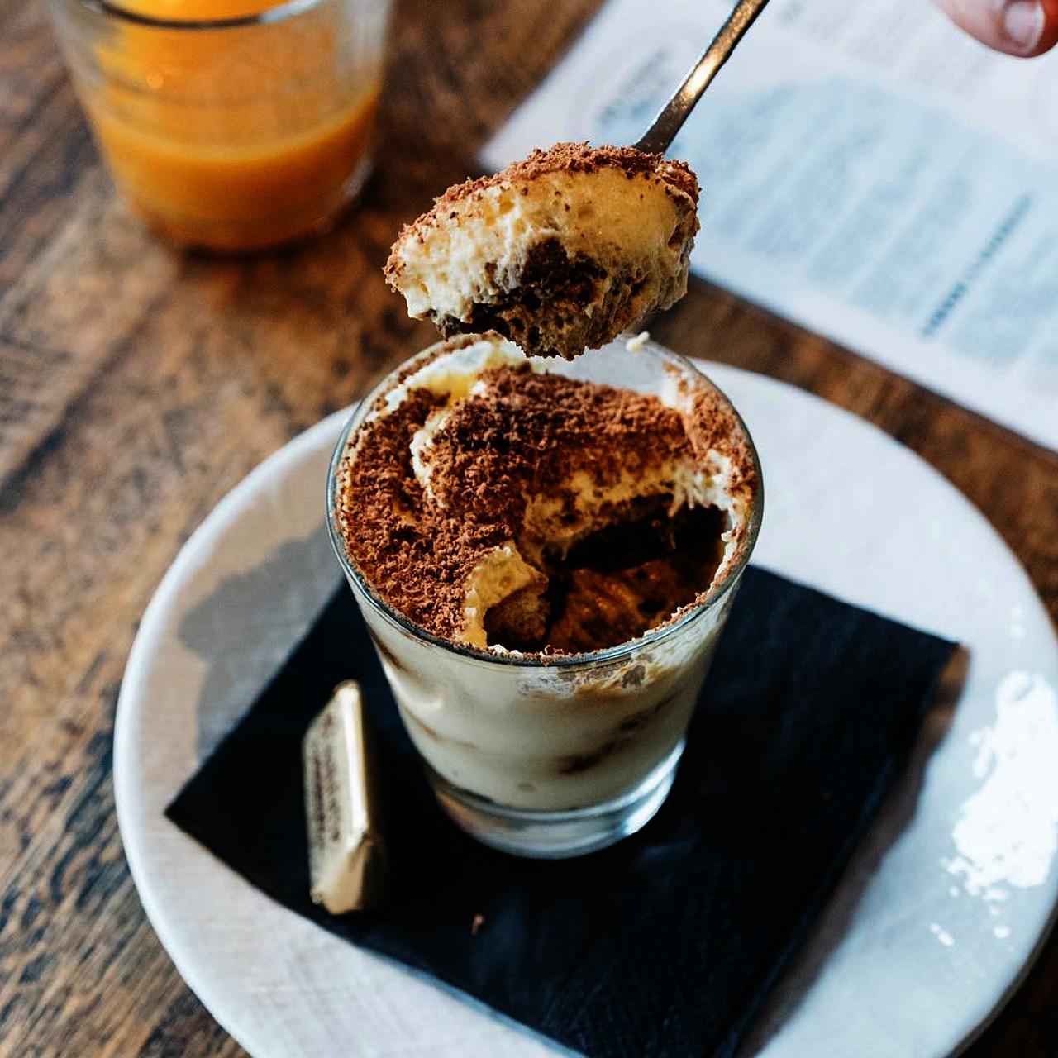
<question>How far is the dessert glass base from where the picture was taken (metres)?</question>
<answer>0.387 meters.</answer>
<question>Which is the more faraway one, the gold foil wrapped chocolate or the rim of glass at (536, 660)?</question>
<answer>The gold foil wrapped chocolate is deeper.</answer>
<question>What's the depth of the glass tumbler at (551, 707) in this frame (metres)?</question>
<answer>It's roughly 0.343 meters from the lens.</answer>
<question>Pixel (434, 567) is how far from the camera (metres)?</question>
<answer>Somewhere near 0.344 meters.</answer>
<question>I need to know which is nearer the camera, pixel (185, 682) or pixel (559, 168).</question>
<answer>Pretty sure it's pixel (559, 168).</answer>
